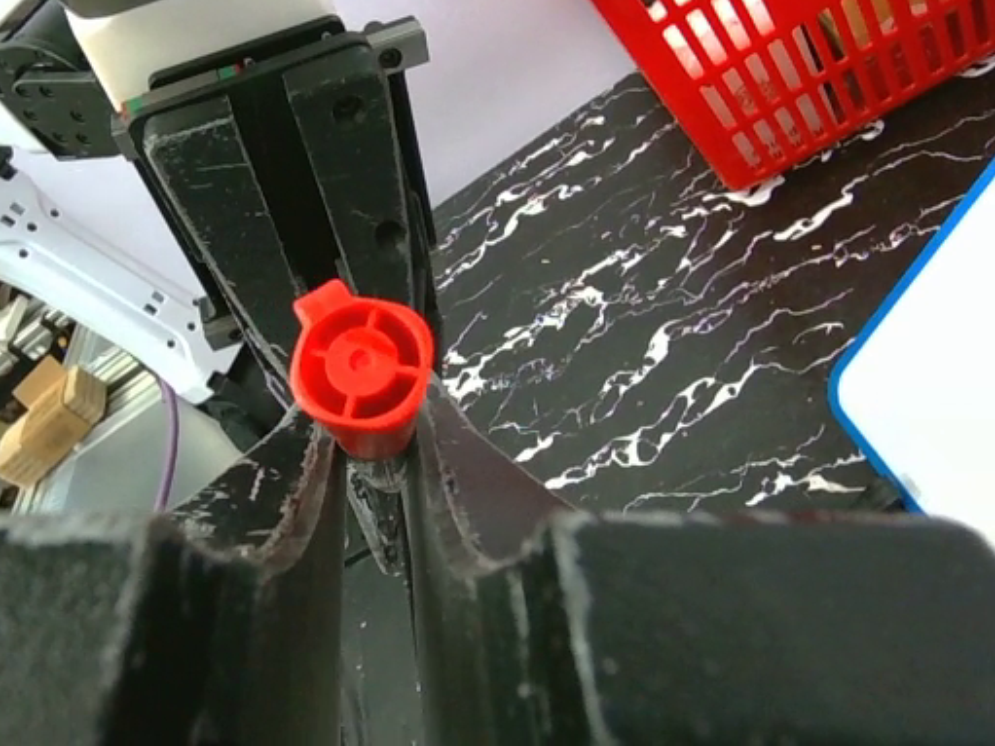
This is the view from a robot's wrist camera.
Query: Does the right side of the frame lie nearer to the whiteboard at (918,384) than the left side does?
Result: yes
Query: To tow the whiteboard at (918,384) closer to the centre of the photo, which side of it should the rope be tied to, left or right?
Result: left
